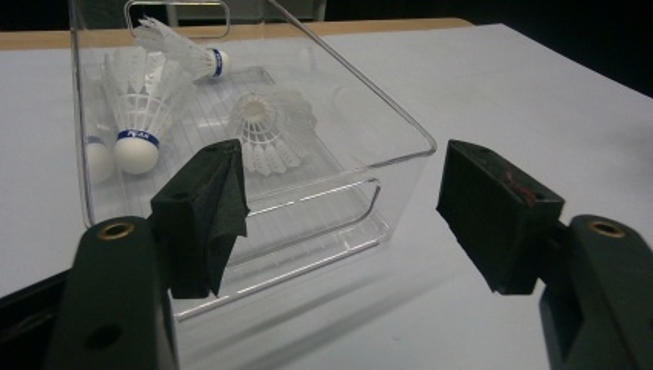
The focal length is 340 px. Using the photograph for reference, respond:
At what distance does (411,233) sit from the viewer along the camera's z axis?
0.753 feet

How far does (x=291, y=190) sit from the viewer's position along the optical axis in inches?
5.39

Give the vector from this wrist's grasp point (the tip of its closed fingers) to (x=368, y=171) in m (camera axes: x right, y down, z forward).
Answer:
(0.014, -0.002, 0.045)

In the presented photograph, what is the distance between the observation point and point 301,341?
16.5 centimetres

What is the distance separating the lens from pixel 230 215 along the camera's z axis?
0.289ft

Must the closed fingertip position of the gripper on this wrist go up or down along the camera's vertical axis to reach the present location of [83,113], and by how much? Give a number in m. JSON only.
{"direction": "up", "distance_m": 0.028}

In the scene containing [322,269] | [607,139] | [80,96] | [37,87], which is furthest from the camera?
[607,139]

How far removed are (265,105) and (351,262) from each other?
13.7cm

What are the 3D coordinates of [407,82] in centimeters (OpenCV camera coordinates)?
(9.7, -12.4, 40.3)

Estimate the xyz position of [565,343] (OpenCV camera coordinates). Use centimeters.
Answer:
(4.8, 3.2, 6.7)

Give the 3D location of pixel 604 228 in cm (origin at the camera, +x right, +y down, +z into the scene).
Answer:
(6.0, 0.9, 7.2)

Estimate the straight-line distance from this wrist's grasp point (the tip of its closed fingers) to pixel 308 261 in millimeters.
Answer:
102

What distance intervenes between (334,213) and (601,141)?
1.162 feet

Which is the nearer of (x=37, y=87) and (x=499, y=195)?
(x=499, y=195)

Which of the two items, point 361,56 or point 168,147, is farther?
point 361,56

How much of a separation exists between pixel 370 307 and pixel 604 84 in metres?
0.560

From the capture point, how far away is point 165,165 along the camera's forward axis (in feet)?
0.782

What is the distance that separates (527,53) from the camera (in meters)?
0.562

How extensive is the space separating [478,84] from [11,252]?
47.7 centimetres

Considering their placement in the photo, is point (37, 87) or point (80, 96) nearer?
point (80, 96)

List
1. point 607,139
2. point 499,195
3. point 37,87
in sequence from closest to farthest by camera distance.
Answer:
point 499,195 → point 37,87 → point 607,139

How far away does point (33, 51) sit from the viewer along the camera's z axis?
1.051 ft

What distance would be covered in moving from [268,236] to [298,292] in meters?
0.040

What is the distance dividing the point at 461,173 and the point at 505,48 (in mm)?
580

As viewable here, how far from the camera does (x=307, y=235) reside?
209 mm

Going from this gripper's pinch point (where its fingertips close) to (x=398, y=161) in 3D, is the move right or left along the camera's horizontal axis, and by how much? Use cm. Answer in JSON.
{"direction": "right", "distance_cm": 2.9}

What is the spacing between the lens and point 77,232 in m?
0.191
